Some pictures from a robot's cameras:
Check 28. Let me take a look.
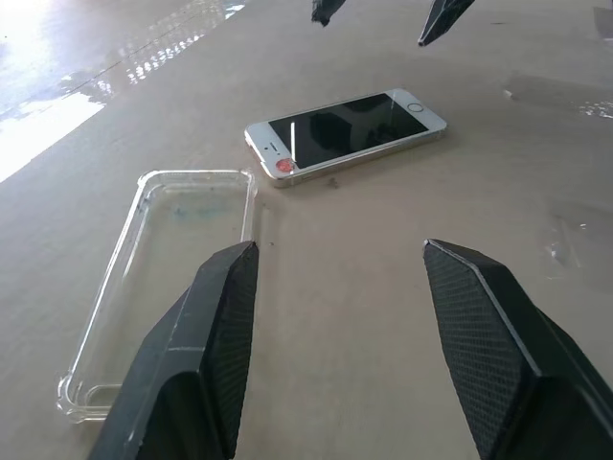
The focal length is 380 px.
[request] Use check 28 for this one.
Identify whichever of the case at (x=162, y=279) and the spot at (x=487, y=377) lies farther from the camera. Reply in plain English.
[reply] The farther one is the case at (x=162, y=279).
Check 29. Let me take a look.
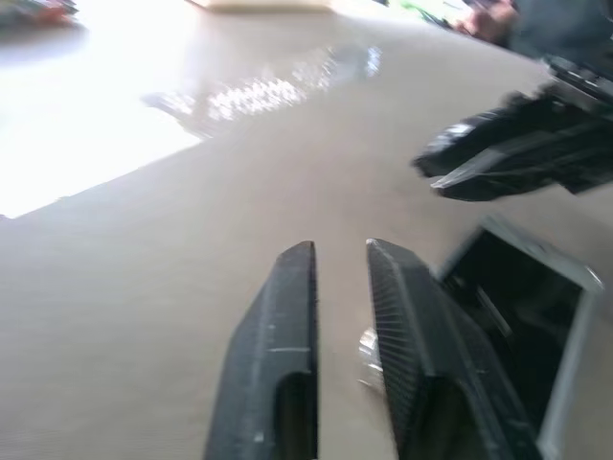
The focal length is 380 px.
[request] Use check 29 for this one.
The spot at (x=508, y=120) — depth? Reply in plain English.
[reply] I'd estimate 18.5 cm.
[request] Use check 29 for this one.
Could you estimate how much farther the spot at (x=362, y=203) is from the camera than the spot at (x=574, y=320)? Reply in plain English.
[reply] It's 4.1 cm deeper.
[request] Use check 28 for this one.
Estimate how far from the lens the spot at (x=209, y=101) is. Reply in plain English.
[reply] Roughly 26.3 cm from the viewpoint.
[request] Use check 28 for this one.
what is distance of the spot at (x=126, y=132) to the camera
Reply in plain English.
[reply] About 23.9 cm from the camera.
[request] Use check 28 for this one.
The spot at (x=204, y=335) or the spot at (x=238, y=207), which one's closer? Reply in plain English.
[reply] The spot at (x=204, y=335), it seems.
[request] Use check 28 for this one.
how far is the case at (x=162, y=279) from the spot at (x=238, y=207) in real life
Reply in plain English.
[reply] Estimated: 5.3 cm.
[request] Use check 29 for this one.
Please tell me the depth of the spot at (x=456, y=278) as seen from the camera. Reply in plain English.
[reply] 17.2 cm, roughly.
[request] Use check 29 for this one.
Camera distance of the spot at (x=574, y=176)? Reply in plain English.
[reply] 17.8 cm, roughly.
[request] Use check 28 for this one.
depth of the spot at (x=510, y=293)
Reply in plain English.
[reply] That's 7.0 cm.
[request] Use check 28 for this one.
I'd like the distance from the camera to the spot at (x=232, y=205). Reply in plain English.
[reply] The spot at (x=232, y=205) sits about 19.5 cm away.
